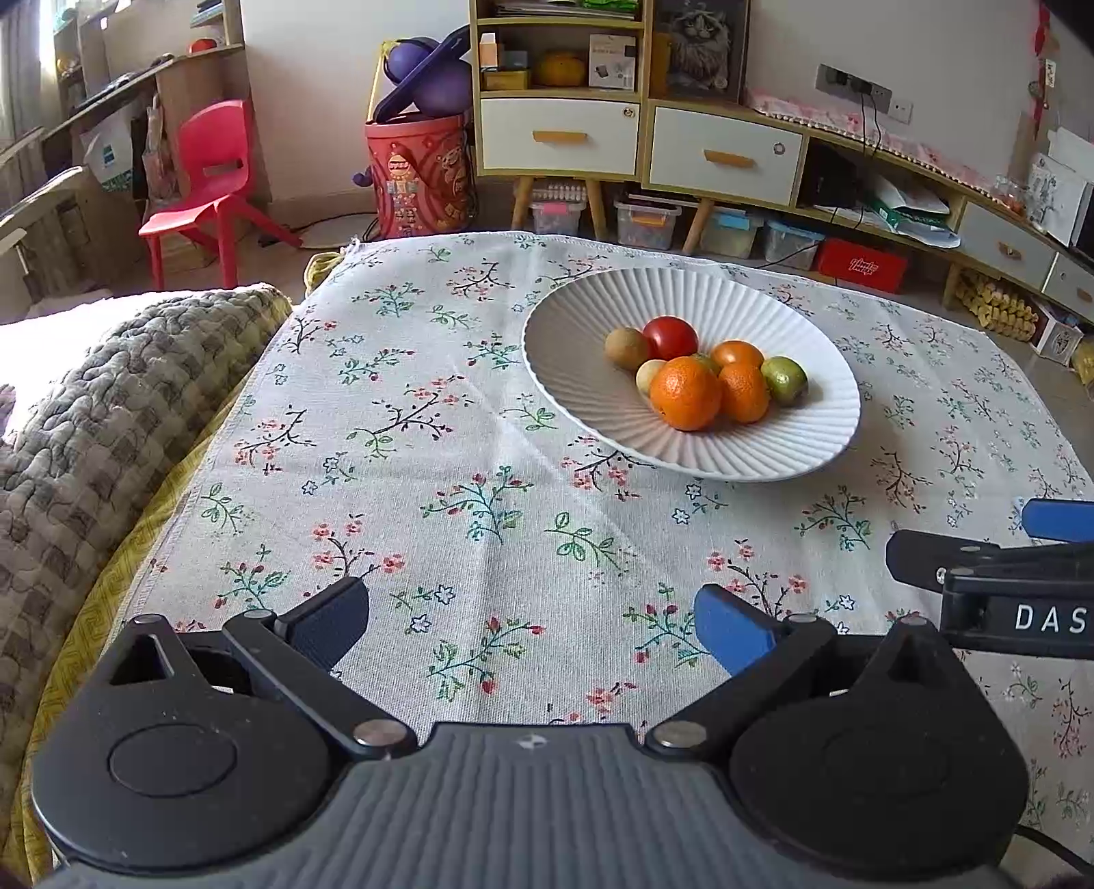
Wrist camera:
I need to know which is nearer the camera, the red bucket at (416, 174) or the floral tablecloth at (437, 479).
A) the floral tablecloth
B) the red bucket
A
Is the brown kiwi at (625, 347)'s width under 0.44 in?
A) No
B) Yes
A
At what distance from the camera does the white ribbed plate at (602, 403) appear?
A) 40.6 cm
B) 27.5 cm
B
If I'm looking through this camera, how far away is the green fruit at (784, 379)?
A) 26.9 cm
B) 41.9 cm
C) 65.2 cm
A
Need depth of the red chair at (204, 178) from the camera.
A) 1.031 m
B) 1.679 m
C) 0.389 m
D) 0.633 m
A
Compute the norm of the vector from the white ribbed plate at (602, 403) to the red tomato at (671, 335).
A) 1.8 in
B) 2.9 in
B
